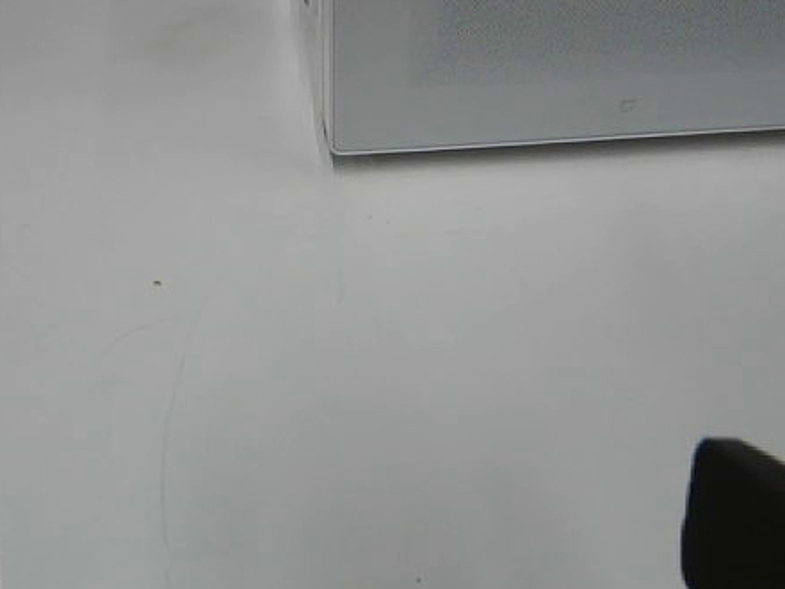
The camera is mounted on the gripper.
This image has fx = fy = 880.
Please find the distance between the microwave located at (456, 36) and the gripper's fingertips. In cm, please.
About 40.0 cm

